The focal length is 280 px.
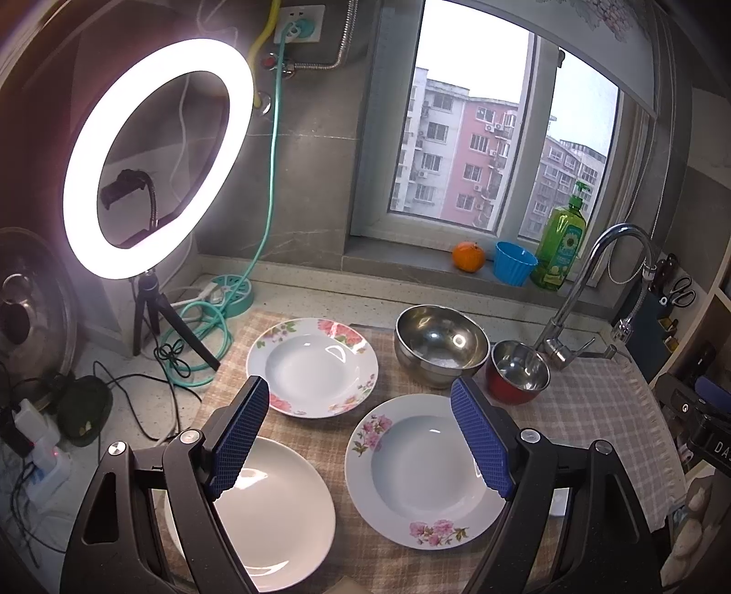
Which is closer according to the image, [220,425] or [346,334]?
[220,425]

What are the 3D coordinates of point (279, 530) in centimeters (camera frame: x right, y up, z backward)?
(-8.3, -23.4, -21.1)

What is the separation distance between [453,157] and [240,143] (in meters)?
0.49

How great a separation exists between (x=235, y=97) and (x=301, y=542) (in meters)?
0.48

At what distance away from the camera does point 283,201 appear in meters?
0.52

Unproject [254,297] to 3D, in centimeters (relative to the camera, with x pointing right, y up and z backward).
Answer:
(-22.3, 1.3, -56.7)

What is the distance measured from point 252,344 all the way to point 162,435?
8.05 inches

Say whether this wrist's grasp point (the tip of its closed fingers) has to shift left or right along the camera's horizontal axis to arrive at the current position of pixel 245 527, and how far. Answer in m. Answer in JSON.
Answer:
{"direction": "left", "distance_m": 0.119}

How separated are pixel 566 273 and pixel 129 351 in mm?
960

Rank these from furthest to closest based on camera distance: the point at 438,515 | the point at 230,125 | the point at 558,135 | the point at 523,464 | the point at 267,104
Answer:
1. the point at 558,135
2. the point at 267,104
3. the point at 230,125
4. the point at 438,515
5. the point at 523,464

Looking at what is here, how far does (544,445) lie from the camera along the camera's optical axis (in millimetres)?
63

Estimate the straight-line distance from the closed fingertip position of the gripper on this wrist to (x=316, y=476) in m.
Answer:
0.19

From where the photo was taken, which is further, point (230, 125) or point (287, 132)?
point (287, 132)

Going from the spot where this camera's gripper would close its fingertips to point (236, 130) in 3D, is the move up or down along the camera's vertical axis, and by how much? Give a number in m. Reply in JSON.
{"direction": "up", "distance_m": 0.248}

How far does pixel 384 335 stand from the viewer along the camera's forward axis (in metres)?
0.48

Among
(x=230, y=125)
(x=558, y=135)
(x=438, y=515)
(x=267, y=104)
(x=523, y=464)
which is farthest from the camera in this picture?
(x=558, y=135)

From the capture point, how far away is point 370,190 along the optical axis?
614 mm

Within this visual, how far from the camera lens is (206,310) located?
1.607 feet

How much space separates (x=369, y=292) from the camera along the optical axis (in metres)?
0.61

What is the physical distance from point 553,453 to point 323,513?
25.1 cm

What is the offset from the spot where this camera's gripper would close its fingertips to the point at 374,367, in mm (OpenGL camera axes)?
(20, -52, -245)

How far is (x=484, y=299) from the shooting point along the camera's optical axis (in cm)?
59.9

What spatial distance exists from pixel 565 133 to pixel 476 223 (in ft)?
1.25

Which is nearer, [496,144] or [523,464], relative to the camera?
[523,464]

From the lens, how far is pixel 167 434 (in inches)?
11.07

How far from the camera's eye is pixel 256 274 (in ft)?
1.98

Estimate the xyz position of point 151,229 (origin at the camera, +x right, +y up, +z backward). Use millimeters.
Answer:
(-237, 84, -247)
